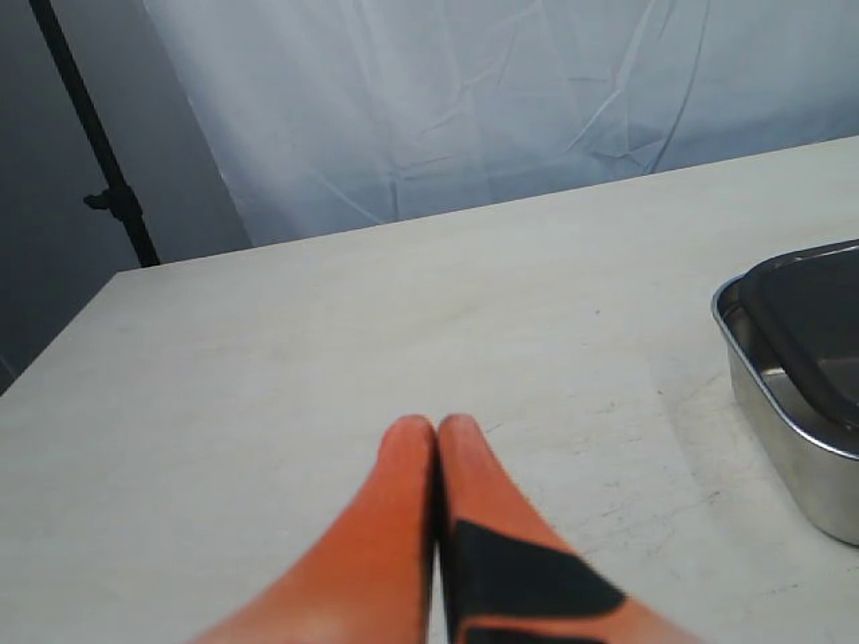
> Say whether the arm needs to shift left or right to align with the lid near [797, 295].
Right
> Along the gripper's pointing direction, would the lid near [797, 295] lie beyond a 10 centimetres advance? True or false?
True
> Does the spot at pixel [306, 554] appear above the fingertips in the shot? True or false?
False
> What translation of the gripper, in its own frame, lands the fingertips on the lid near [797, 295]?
Right by 20.8 centimetres; down by 6.3 centimetres; forward by 25.2 centimetres
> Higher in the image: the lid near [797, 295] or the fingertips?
The lid near [797, 295]
